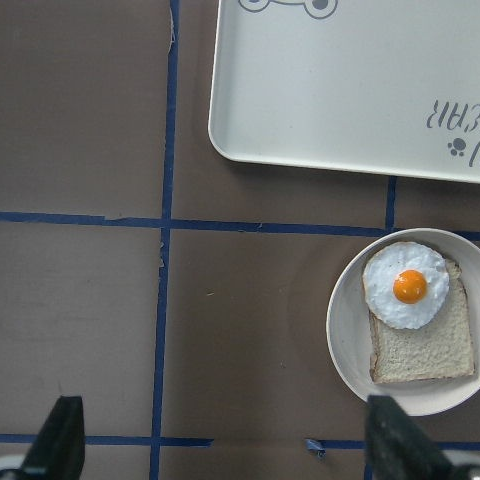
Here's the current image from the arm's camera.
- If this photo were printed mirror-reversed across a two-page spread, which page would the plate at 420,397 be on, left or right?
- left
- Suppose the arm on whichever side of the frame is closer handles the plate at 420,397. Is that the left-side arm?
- no
